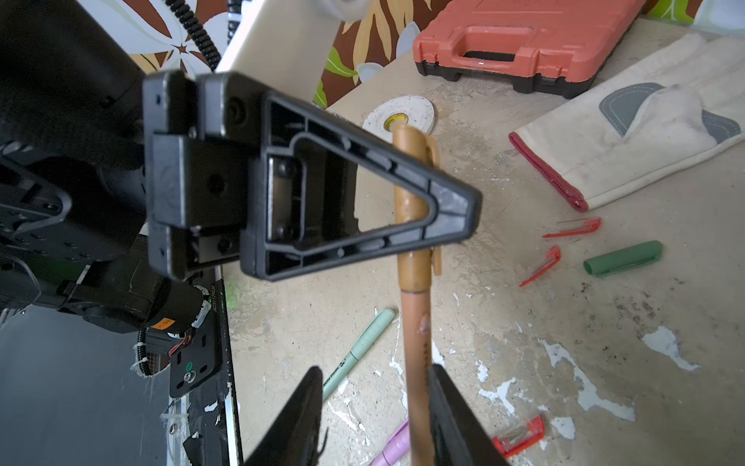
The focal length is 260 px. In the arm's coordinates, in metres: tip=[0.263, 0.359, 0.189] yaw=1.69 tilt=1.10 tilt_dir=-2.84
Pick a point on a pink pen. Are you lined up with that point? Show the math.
Pink pen: pixel (397, 447)
Going straight down, the gripper lands at: (436, 408)
Gap right in the picture ~ -0.035 m
Gap up in the picture ~ -0.026 m
Picture right, in the arm's axes = (cos(yaw), sin(yaw)) = (cos(1.69), sin(1.69)) = (-0.119, 0.993)
Picture up, in the arm's axes = (-sin(yaw), cos(yaw)) = (-0.993, -0.119)
Move = gap right * picture right + gap up * picture up = -0.035 * (-0.119, 0.993) + (-0.026) * (-0.993, -0.119) = (0.030, -0.032) m
Target = tip + move = (0.263, 0.359) + (0.030, -0.032) = (0.293, 0.327) m
Distance to move = sqrt(0.030**2 + (-0.032)**2) = 0.044 m
Lined up (within 0.02 m)? 0.044 >= 0.02, so no
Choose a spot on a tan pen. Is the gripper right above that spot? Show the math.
Tan pen: pixel (412, 143)
Going straight down, the gripper lands at: (436, 408)
Gap right in the picture ~ 0.029 m, ignoring height (the point only appears left of the landing spot because of the viewpoint)
Gap up in the picture ~ 0.064 m
Picture right, in the arm's axes = (cos(yaw), sin(yaw)) = (cos(1.69), sin(1.69)) = (-0.119, 0.993)
Picture up, in the arm's axes = (-sin(yaw), cos(yaw)) = (-0.993, -0.119)
Move = gap right * picture right + gap up * picture up = 0.029 * (-0.119, 0.993) + 0.064 * (-0.993, -0.119) = (-0.067, 0.021) m
Target = tip + move = (0.263, 0.359) + (-0.067, 0.021) = (0.196, 0.380) m
Distance to move = sqrt((-0.067)**2 + 0.021**2) = 0.070 m
Lined up (within 0.02 m)? 0.070 >= 0.02, so no
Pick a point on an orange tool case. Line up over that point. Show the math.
Orange tool case: pixel (541, 42)
Going straight down, the gripper lands at: (436, 408)
Gap right in the picture ~ 0.185 m
Gap up in the picture ~ 0.353 m
Picture right, in the arm's axes = (cos(yaw), sin(yaw)) = (cos(1.69), sin(1.69)) = (-0.119, 0.993)
Picture up, in the arm's axes = (-sin(yaw), cos(yaw)) = (-0.993, -0.119)
Move = gap right * picture right + gap up * picture up = 0.185 * (-0.119, 0.993) + 0.353 * (-0.993, -0.119) = (-0.373, 0.142) m
Target = tip + move = (0.263, 0.359) + (-0.373, 0.142) = (-0.110, 0.501) m
Distance to move = sqrt((-0.373)**2 + 0.142**2) = 0.399 m
Already lined up (within 0.02 m)? 0.399 >= 0.02, so no
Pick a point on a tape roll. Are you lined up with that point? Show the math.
Tape roll: pixel (407, 109)
Going straight down, the gripper lands at: (436, 408)
Gap right in the picture ~ 0.008 m, ignoring height (the point only appears left of the landing spot because of the viewpoint)
Gap up in the picture ~ 0.386 m
Picture right, in the arm's axes = (cos(yaw), sin(yaw)) = (cos(1.69), sin(1.69)) = (-0.119, 0.993)
Picture up, in the arm's axes = (-sin(yaw), cos(yaw)) = (-0.993, -0.119)
Move = gap right * picture right + gap up * picture up = 0.008 * (-0.119, 0.993) + 0.386 * (-0.993, -0.119) = (-0.384, -0.038) m
Target = tip + move = (0.263, 0.359) + (-0.384, -0.038) = (-0.121, 0.321) m
Distance to move = sqrt((-0.384)**2 + (-0.038)**2) = 0.386 m
Lined up (within 0.02 m)? 0.386 >= 0.02, so no
